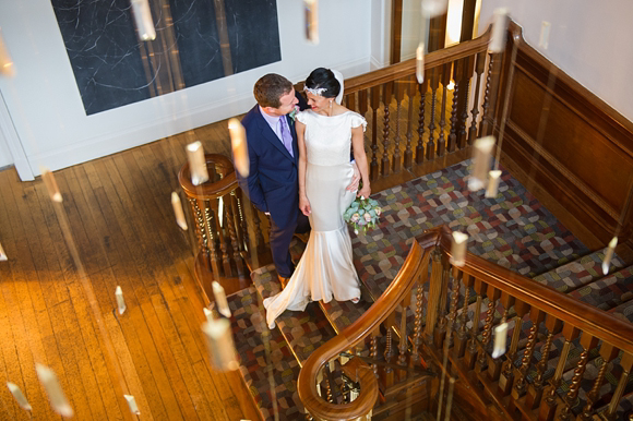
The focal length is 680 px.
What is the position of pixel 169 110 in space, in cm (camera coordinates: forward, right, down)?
(651, -140, -96)

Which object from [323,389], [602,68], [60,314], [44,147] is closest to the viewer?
[323,389]

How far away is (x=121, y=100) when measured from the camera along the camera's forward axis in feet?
20.4

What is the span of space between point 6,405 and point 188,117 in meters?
3.17

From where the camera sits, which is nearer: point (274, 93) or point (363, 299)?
point (274, 93)

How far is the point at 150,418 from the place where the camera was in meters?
4.31

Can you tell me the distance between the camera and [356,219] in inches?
154

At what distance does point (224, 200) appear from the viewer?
4.49 meters

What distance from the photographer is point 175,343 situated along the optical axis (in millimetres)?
4721

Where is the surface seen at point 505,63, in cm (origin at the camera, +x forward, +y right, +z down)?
(478, 133, -103)

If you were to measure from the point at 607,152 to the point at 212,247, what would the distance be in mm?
2658

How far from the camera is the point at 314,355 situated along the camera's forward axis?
332 centimetres

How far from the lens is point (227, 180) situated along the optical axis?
14.2ft

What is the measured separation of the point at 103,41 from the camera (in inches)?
231

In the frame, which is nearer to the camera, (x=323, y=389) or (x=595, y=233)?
(x=323, y=389)

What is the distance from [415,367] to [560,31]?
7.52ft

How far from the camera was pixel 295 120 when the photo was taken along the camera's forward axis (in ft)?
12.0

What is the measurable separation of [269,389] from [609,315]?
2215mm

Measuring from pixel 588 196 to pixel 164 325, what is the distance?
303 cm

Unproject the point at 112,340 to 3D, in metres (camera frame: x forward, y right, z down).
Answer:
(4.75, -1.42, 0.91)

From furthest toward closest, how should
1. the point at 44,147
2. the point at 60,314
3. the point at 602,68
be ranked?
1. the point at 44,147
2. the point at 60,314
3. the point at 602,68

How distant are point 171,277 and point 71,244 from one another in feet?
3.14
